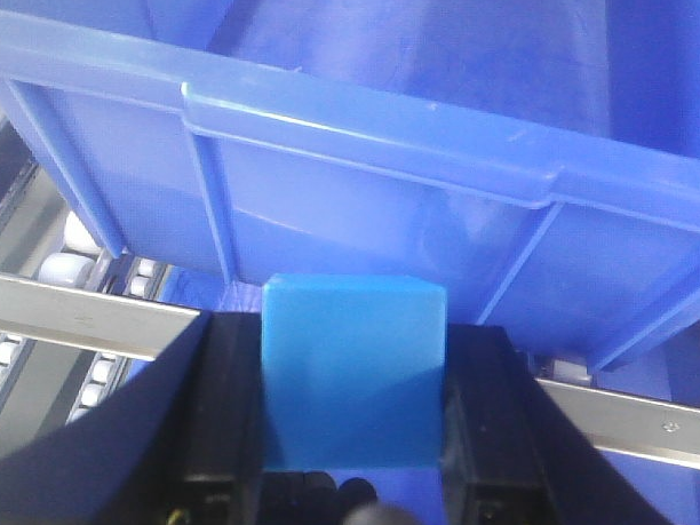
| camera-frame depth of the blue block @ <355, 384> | 10 centimeters. |
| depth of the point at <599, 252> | 22 centimeters. |
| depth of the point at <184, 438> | 8 centimeters. |
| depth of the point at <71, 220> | 34 centimeters. |
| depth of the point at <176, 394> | 9 centimeters. |
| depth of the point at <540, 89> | 44 centimeters. |
